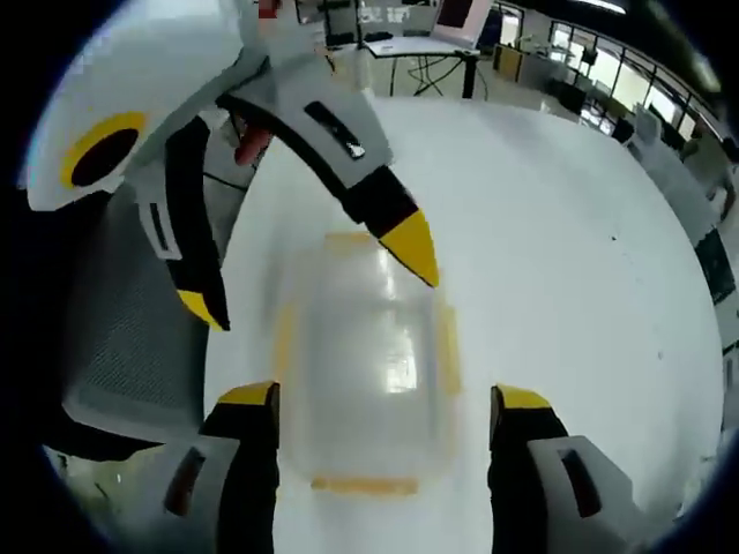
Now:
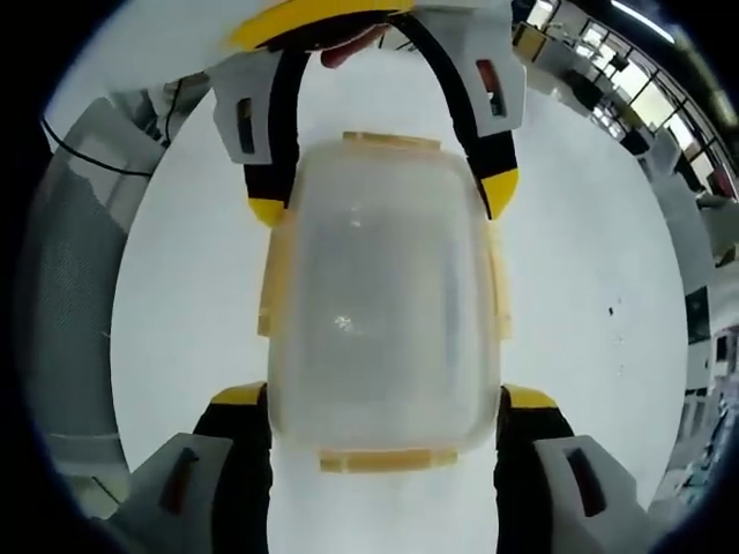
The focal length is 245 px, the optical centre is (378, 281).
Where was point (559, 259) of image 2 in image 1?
[562, 208]
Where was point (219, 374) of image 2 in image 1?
[354, 293]
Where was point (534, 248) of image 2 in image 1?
[543, 203]
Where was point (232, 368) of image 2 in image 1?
[366, 286]
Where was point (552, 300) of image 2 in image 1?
[565, 231]
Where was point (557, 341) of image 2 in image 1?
[577, 254]
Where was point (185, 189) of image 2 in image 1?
[294, 189]
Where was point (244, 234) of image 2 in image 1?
hidden
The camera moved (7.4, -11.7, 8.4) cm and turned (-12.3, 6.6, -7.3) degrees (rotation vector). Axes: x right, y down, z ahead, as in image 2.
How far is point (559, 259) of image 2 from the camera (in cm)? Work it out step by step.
Same point in image 1: (562, 208)
Lens distortion: too large to triangulate
Depth ~ 21.1 cm
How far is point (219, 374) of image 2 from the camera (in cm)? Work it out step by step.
Same point in image 1: (354, 293)
Lens distortion: too large to triangulate
Depth ~ 15.1 cm
